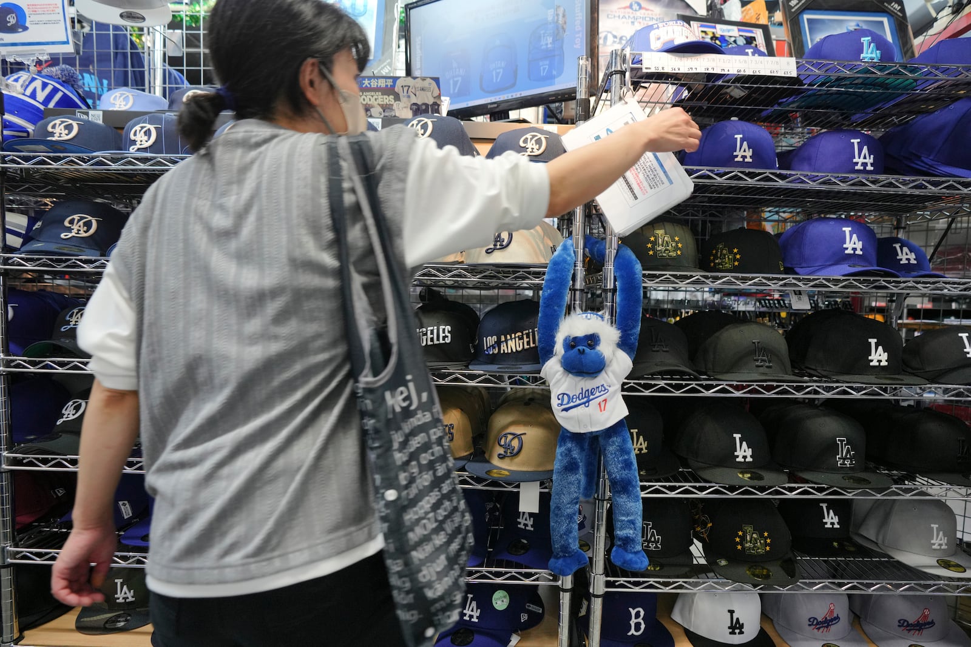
Out of the gold baseball cap at <519, 443> and the spot at pixel <220, 530>, closest to the camera is the spot at pixel <220, 530>.
When the baseball cap at <852, 345> and the spot at pixel <255, 148> are compared by distance to the camera, the closer is the spot at pixel <255, 148>.
The vector from the gold baseball cap at <519, 443> to the baseball cap at <852, 345> has a length of 66.3 cm.
A straight line from the plush monkey toy at <590, 405> to the spot at pixel <255, 148> would be 63.7 cm long.
From the viewpoint of this photo, the plush monkey toy is 94.1 cm away.
